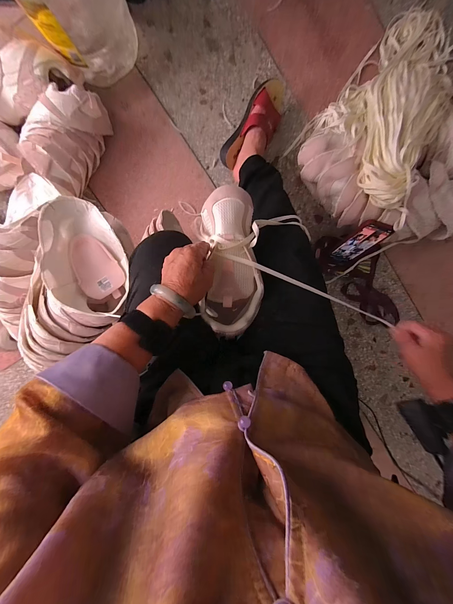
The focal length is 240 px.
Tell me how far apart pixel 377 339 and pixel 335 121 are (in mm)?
637

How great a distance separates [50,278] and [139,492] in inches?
15.45

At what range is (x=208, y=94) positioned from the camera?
66.5 centimetres

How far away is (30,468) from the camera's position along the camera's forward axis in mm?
191

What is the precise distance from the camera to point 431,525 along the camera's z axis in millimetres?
171

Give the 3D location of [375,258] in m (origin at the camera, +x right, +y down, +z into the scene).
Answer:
(0.458, -0.135, 0.739)

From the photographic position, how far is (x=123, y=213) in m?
0.708

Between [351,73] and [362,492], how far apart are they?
37.19 inches

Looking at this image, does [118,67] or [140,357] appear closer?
[140,357]

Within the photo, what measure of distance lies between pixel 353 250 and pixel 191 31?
2.399ft

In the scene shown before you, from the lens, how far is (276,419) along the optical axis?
0.763 ft

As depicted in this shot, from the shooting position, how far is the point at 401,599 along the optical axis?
0.140 metres

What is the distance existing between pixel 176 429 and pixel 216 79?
84.8 cm

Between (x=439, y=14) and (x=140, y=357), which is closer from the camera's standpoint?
(x=140, y=357)

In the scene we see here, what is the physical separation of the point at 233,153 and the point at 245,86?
0.201 metres

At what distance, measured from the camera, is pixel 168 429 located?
22.8 centimetres

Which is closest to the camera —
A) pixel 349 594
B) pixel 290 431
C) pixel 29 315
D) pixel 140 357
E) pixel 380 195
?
pixel 349 594

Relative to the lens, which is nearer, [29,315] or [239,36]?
[29,315]

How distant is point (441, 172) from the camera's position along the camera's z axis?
56.0 centimetres

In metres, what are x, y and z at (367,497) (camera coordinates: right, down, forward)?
(0.105, 0.146, 0.179)

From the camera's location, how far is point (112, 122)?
2.165ft

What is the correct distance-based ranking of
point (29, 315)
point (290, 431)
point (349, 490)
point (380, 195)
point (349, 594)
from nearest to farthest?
point (349, 594) < point (349, 490) < point (290, 431) < point (29, 315) < point (380, 195)

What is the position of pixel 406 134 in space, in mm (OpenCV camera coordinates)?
(384, -358, 515)
